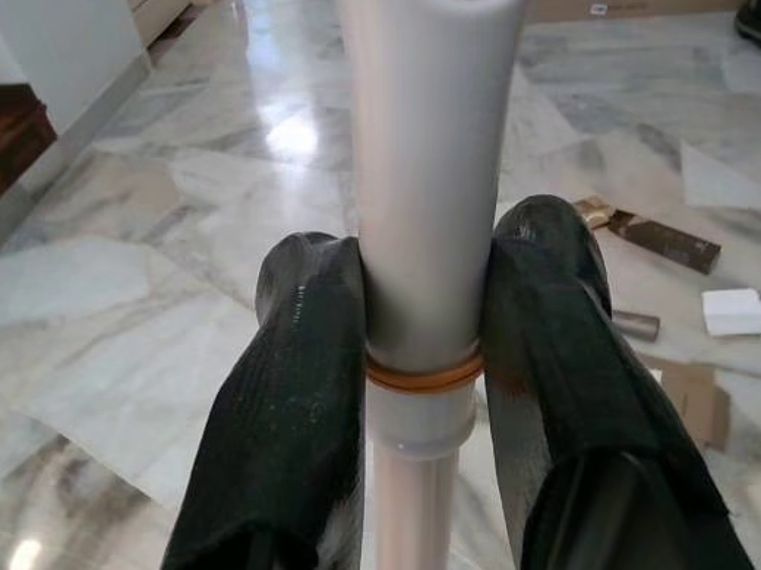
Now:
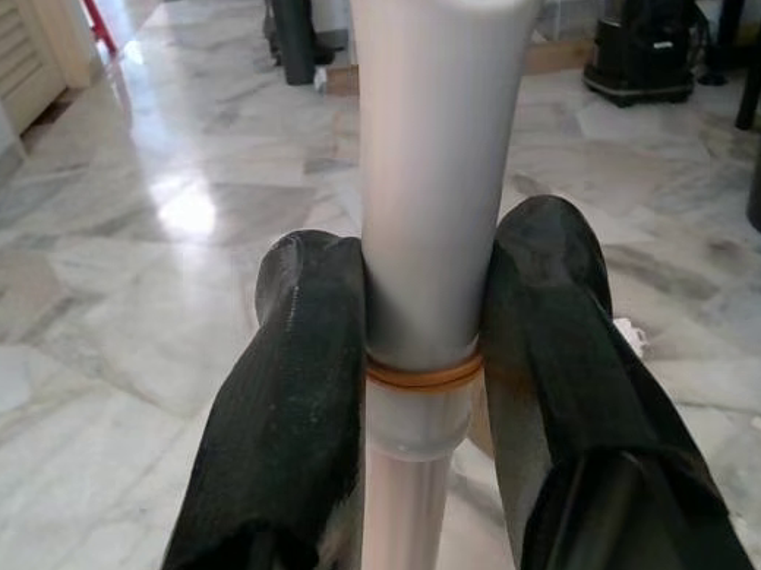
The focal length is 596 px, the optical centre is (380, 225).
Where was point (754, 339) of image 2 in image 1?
out of view
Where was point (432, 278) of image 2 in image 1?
moved
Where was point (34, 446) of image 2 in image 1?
[150, 336]
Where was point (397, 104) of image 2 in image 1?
moved
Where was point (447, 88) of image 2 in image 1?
moved
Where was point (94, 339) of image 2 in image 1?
[206, 247]
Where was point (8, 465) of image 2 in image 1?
[128, 350]
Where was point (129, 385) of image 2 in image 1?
[236, 292]
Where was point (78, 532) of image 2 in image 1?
[185, 418]
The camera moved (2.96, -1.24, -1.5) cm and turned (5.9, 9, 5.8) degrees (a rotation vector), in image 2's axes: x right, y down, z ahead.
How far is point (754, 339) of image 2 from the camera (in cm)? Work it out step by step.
Match in image 1: out of view, so can't triangulate
Estimated depth ≈ 106.8 cm
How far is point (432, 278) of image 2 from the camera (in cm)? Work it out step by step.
Match in image 1: it moved, so can't triangulate
Estimated depth ≈ 8.5 cm
